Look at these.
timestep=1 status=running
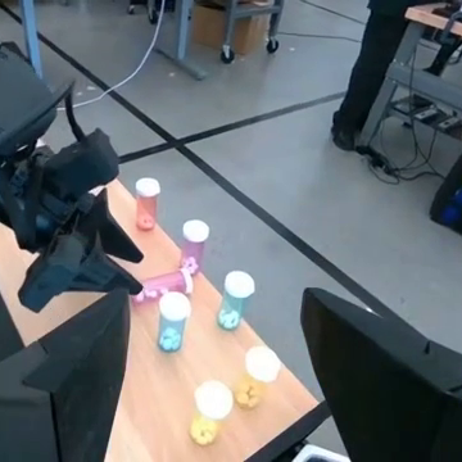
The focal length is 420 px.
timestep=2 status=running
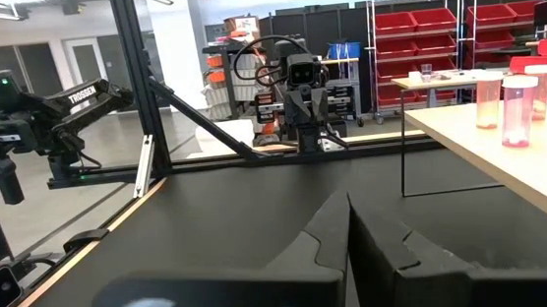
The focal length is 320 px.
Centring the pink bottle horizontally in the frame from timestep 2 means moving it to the left.
